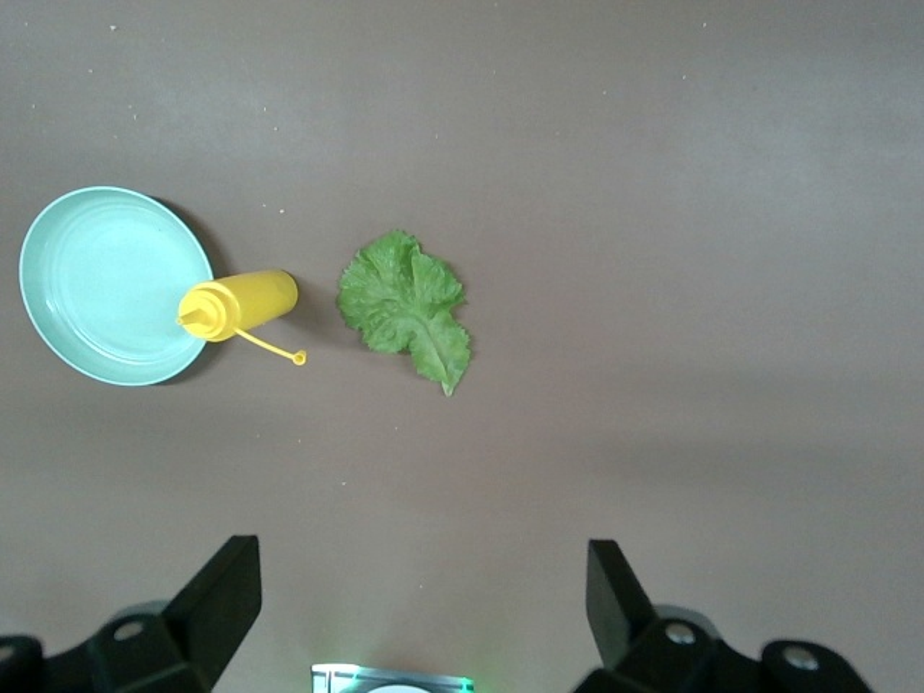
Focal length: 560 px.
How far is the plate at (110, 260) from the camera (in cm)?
57.5
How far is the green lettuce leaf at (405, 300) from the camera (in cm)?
55.6
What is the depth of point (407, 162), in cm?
53.5
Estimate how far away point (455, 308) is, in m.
0.56
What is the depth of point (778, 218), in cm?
52.8
